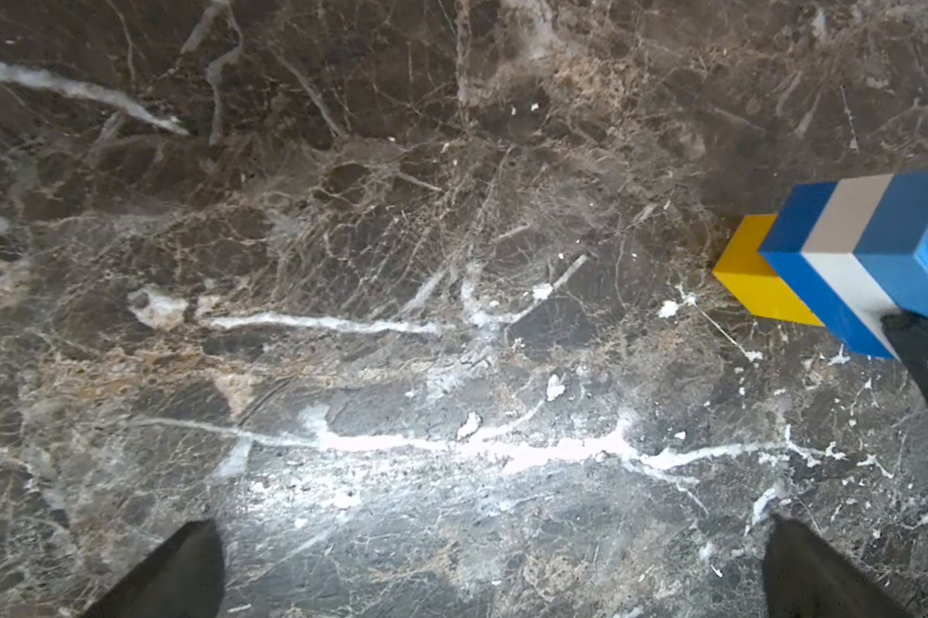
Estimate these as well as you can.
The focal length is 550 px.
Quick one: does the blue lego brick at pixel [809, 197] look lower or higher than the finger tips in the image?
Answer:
Higher
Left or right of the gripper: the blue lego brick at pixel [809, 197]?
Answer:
Right
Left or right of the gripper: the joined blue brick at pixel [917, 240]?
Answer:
Right
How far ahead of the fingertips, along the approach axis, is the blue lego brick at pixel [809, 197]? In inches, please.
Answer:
Approx. 5.0 in
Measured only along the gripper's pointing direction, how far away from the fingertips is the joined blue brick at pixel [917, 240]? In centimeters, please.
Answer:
Approx. 8.0 cm
